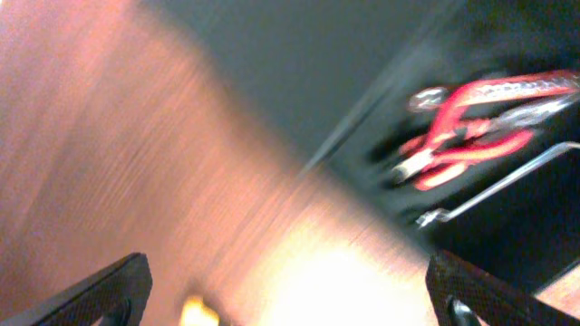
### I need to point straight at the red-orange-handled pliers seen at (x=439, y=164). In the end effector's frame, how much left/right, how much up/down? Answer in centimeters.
It's 13.2 cm to the right and 4.3 cm down in the gripper's frame.

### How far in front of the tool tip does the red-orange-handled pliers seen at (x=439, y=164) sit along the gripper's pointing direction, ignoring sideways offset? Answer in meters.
Still 0.162 m.

